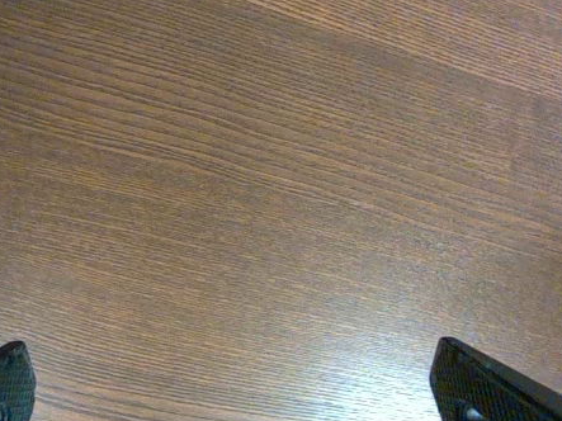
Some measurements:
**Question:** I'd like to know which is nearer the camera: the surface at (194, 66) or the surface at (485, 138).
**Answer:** The surface at (194, 66)

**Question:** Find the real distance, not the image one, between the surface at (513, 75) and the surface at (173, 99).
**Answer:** 8.8 inches

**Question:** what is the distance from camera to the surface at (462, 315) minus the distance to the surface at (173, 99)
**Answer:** 2.0 inches

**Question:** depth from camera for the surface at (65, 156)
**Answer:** 9.0 inches

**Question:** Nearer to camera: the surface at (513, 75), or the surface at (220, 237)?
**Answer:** The surface at (220, 237)

